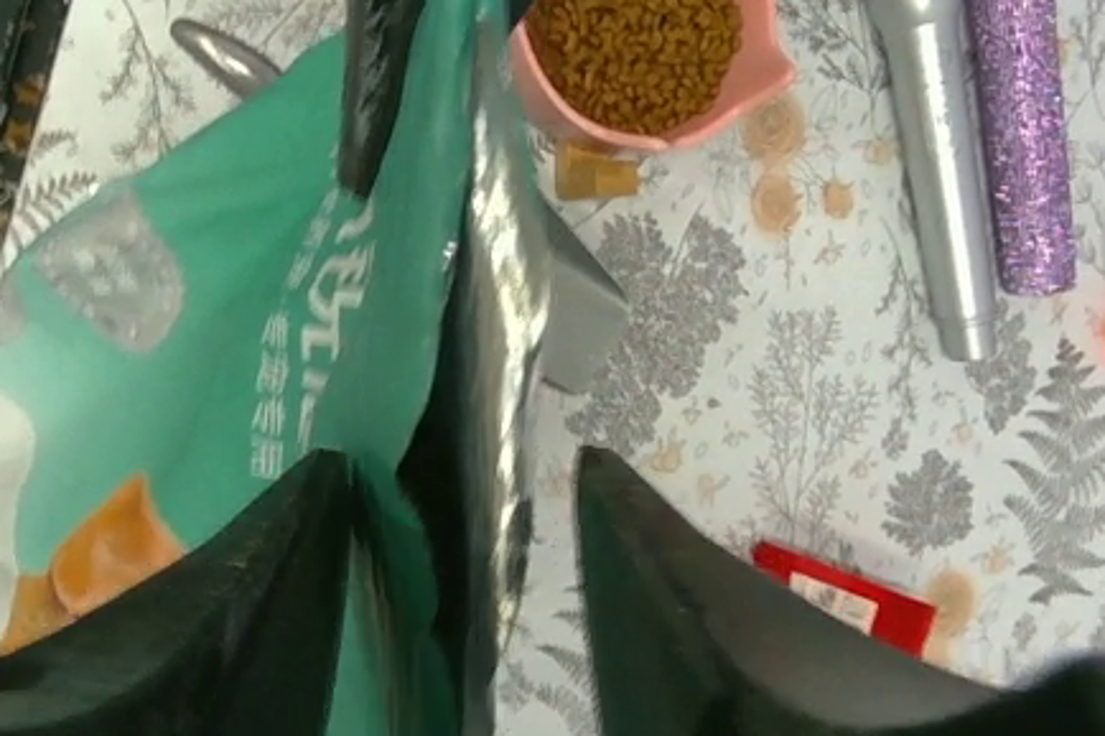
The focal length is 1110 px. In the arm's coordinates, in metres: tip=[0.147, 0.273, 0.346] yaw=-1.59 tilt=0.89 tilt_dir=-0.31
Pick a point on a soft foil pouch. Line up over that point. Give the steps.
Soft foil pouch: at (212, 327)
Going straight down, the gripper lands at: (460, 468)
Error right in the picture ≈ -0.023 m
Error up in the picture ≈ 0.018 m
Picture right, in the arm's axes = (cos(yaw), sin(yaw)) = (cos(-1.59), sin(-1.59)) = (-0.019, -1.000)
Picture up, in the arm's axes = (-sin(yaw), cos(yaw)) = (1.000, -0.019)
Move = error right × picture right + error up × picture up = -0.023 × (-0.019, -1.000) + 0.018 × (1.000, -0.019) = (0.018, 0.023) m
Target = tip + move = (0.147, 0.273) + (0.018, 0.023) = (0.165, 0.296) m
Length of the move = √(0.018² + 0.023²) = 0.029 m
Lined up before the move (within 0.02 m)? 0.029 ≥ 0.02, so no
